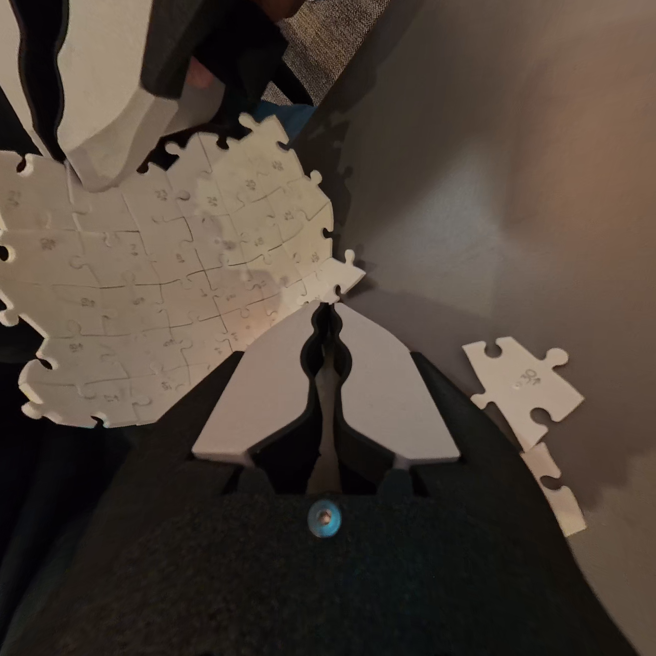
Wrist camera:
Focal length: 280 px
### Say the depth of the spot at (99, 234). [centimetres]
11.3

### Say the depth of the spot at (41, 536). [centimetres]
20.9

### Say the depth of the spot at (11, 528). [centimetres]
20.5

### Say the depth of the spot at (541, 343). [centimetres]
9.6

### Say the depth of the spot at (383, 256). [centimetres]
13.1

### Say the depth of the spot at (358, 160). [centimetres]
13.9

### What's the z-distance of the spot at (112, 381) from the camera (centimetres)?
11.6

